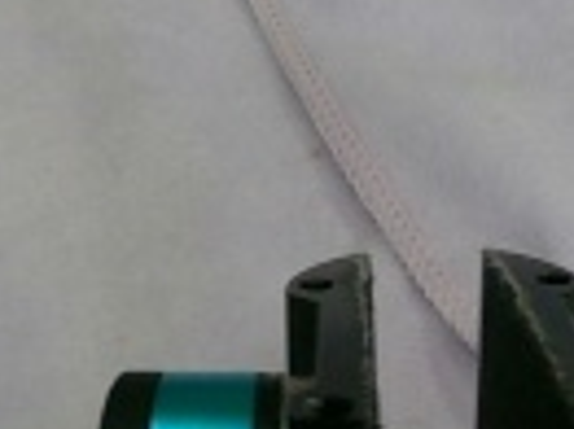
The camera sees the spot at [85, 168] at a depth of 19.4 centimeters.
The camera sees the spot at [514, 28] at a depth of 21.5 centimeters.
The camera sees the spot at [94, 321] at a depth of 17.3 centimeters.
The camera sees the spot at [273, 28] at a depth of 21.6 centimeters.
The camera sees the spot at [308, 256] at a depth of 18.1 centimeters.
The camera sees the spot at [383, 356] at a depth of 16.8 centimeters.
